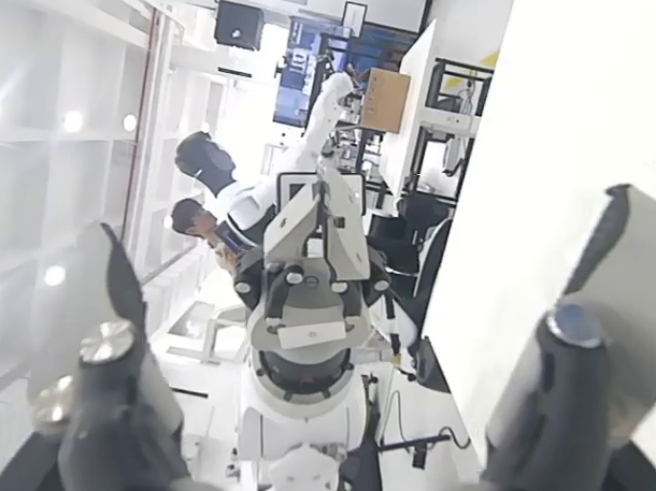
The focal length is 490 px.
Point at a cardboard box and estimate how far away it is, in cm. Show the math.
Location: (386, 92)
Edge pixels: (378, 129), (391, 72)
Span in the image = sqrt((391 - 378)^2 + (129 - 72)^2) = 58 px
Physical span ≈ 22.5 cm
Depth = focal length * physical span / span in the image = 490 * 22.5 / 58 = 190.1 cm
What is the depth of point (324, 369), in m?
0.316
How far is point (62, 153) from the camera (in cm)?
422.3
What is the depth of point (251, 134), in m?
5.569
